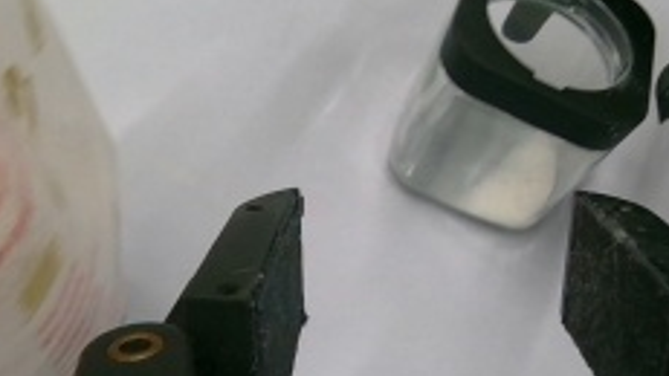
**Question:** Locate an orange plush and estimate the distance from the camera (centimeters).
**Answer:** I can't tell, because I don't see any orange plush.

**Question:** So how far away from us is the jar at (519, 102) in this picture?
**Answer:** The range from the camera to the jar at (519, 102) is 20.5 cm.

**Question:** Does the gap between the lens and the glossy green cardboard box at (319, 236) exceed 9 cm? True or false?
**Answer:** No glossy green cardboard box in view, so I can't say.

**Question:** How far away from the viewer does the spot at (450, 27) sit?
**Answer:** The spot at (450, 27) lies at roughly 21.5 cm from the camera.

